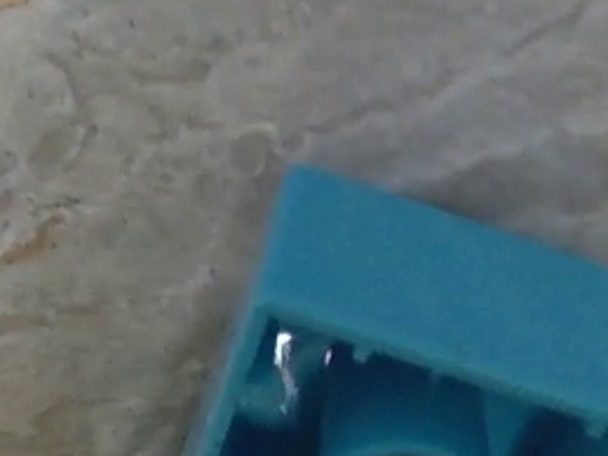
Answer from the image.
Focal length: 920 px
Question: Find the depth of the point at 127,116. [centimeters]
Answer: Looking through the camera, the point at 127,116 is about 7.8 cm away.

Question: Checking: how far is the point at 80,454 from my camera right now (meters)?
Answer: From the viewpoint of this photo, the point at 80,454 is 0.099 m away.

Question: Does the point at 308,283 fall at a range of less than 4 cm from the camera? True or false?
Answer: False.

